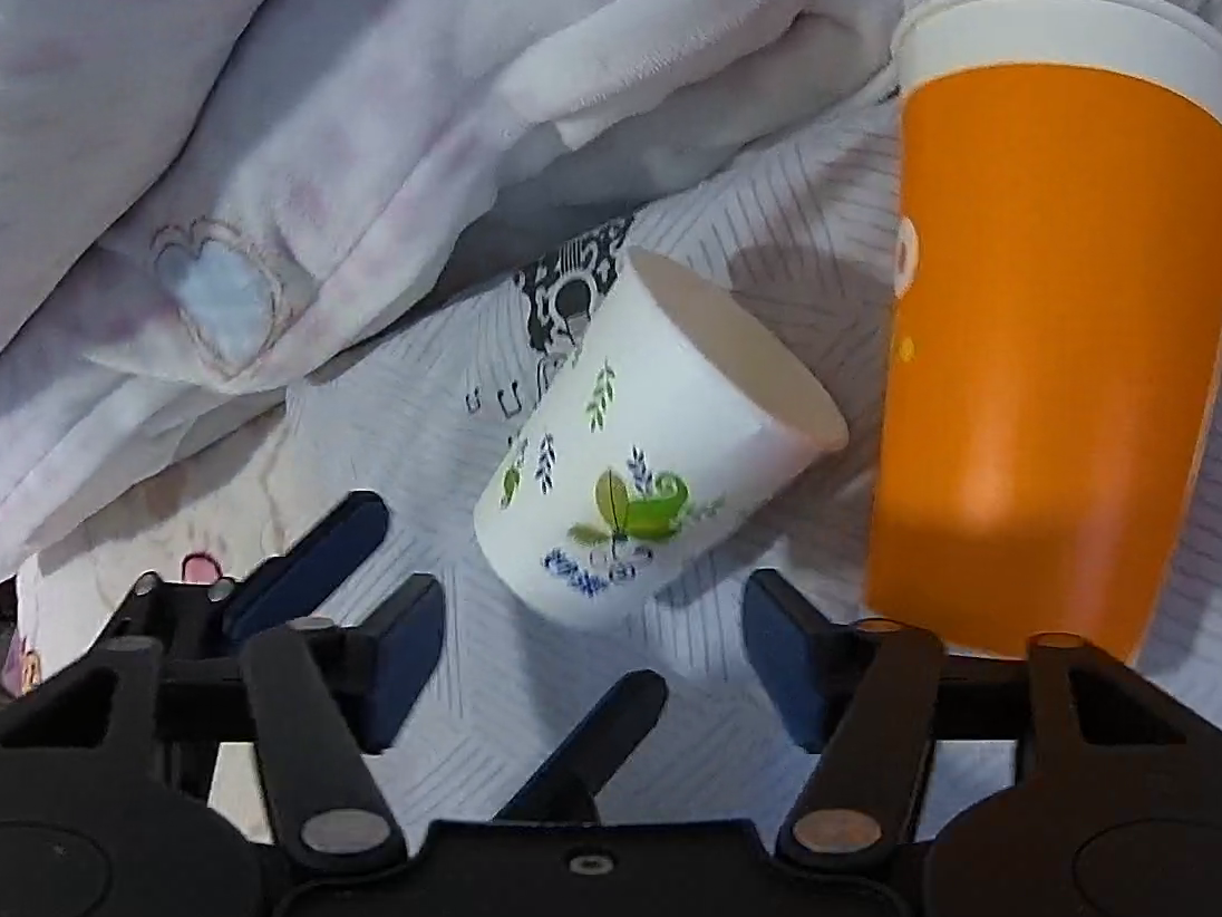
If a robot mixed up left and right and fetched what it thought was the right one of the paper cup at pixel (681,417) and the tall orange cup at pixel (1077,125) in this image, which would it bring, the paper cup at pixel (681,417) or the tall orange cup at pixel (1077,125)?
the paper cup
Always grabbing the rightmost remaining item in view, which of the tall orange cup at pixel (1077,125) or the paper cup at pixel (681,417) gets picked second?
the paper cup
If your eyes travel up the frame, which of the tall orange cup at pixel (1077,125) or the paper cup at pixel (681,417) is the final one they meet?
the tall orange cup
